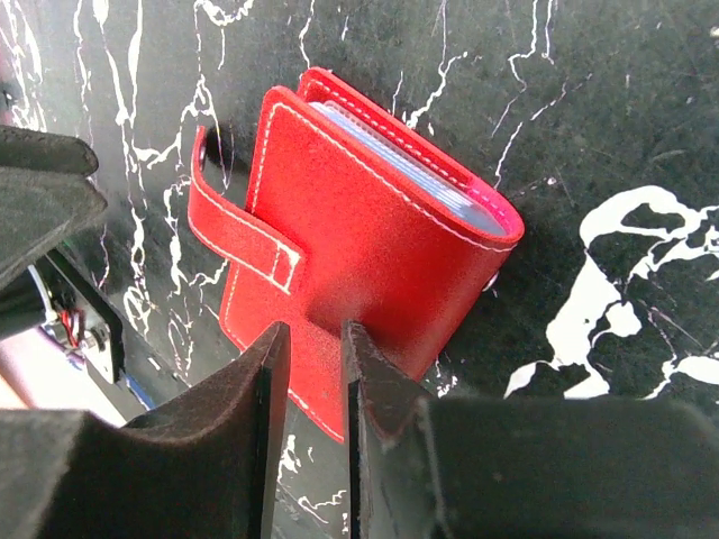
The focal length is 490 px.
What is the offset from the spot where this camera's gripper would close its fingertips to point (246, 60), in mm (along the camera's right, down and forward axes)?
(-23, -88, 10)

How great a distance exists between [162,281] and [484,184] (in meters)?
0.190

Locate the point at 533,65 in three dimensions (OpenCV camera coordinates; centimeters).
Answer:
(3.7, -4.4, 10.7)

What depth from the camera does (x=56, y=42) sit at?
234mm

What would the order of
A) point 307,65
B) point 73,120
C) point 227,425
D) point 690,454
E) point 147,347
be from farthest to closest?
point 147,347
point 73,120
point 307,65
point 227,425
point 690,454

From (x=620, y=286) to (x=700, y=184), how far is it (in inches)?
1.05

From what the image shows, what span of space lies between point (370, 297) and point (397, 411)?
6.0 centimetres

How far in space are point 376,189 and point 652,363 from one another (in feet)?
0.246

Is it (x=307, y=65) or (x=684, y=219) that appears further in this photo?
(x=307, y=65)

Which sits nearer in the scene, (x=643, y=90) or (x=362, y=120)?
(x=643, y=90)

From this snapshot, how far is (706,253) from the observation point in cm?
9.9

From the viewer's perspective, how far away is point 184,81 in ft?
0.600

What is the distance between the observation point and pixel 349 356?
0.412ft

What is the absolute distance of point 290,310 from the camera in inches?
6.37

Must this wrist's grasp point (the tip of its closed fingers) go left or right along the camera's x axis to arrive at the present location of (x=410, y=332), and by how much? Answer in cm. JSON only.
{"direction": "right", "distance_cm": 2.8}

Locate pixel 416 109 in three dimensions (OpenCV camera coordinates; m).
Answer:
(0.015, -0.042, 0.127)

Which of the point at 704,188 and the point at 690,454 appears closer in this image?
the point at 690,454

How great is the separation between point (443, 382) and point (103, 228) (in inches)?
8.76

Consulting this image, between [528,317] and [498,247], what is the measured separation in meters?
0.029

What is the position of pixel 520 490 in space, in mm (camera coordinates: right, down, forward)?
(10, 14, 30)

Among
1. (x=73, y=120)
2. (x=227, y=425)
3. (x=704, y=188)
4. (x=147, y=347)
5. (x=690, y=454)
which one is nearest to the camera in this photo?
(x=690, y=454)

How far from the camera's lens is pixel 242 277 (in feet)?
0.560

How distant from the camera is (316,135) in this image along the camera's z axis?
0.121 metres

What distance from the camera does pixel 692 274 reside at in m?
0.102

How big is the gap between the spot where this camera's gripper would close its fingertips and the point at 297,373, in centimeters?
3.3

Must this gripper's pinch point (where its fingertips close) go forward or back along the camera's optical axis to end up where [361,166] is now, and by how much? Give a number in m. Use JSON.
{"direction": "back", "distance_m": 0.031}

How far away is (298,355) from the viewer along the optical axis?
0.170m
